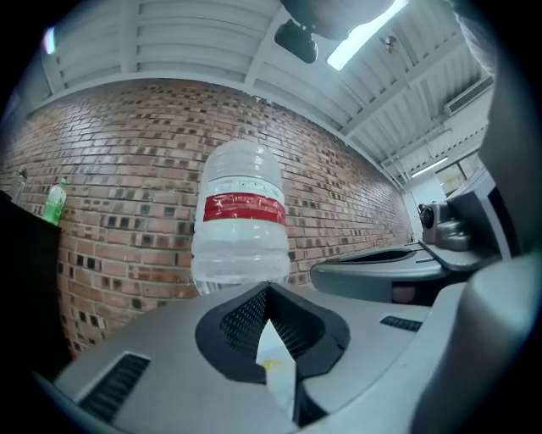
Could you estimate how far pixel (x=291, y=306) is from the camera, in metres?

0.073 metres

